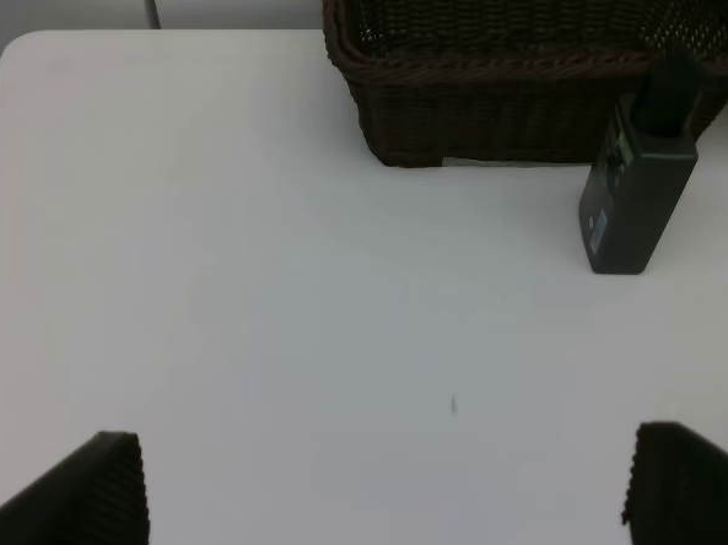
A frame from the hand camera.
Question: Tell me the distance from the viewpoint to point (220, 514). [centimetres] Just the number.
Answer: 37

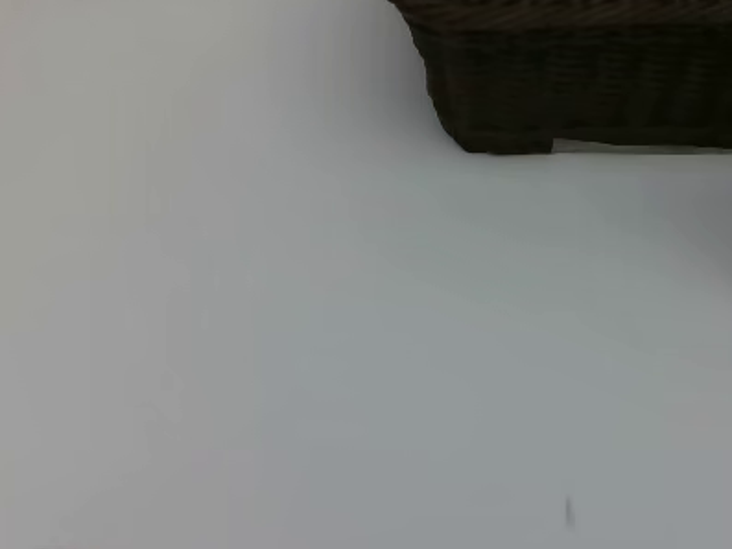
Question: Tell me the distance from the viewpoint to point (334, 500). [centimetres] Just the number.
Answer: 41

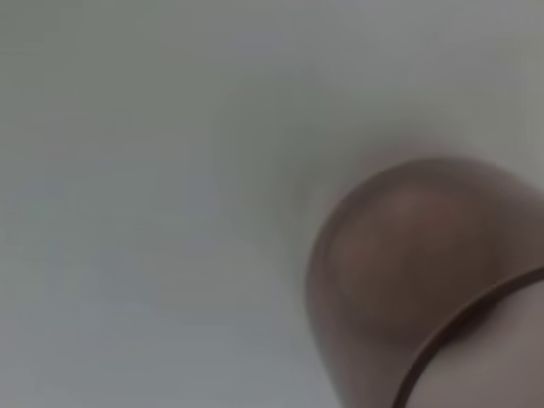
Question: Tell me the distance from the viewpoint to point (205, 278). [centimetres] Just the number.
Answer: 26

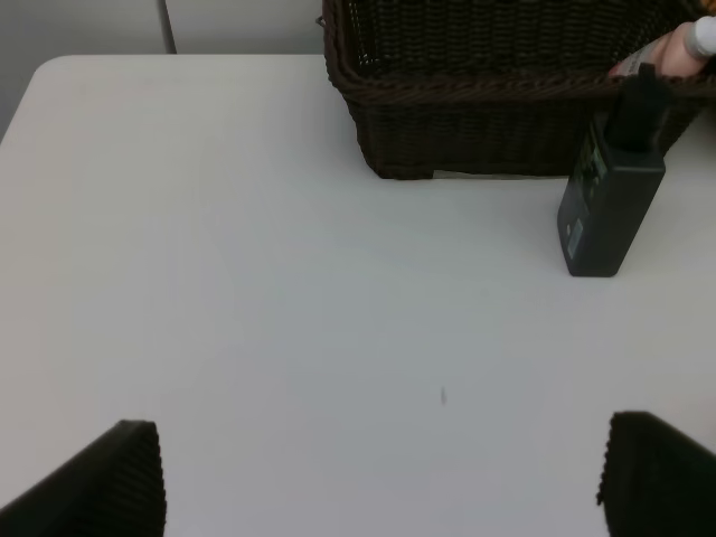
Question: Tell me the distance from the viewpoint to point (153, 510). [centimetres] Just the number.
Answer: 12

